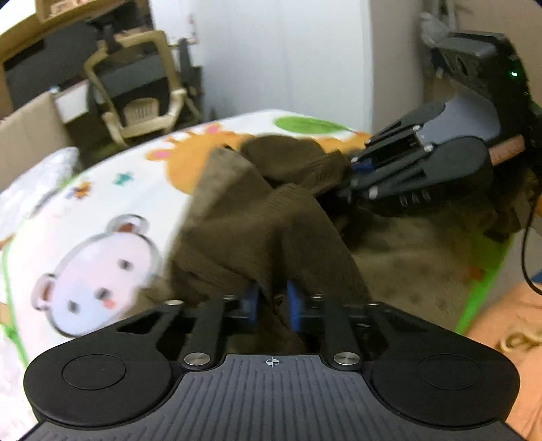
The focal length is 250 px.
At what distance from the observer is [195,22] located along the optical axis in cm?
110.3

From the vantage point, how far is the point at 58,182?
0.560 m

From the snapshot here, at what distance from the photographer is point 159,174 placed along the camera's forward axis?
0.401m

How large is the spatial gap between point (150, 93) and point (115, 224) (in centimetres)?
105.3

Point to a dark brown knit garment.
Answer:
[257, 230]

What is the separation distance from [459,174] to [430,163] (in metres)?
0.019

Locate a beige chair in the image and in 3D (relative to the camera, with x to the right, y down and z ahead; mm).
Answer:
(136,102), at (-667, -596, 1008)

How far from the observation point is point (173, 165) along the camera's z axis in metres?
0.416

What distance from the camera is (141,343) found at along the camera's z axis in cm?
6.2

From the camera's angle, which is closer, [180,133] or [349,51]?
[180,133]

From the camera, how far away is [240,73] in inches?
43.79

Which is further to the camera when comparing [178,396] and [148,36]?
[148,36]

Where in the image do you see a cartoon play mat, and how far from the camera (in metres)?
[101, 267], 0.253 metres

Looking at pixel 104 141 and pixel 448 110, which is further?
pixel 104 141

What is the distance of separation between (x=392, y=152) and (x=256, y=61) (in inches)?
42.99

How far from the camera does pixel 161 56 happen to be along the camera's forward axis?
0.857m

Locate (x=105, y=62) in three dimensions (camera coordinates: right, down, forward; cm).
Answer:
(-78.4, -75.5, 81.1)

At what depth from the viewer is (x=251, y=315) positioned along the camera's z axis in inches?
3.61

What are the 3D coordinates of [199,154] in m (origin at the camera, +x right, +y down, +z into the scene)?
(-0.131, -0.125, 0.431)

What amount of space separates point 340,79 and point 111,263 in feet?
2.745
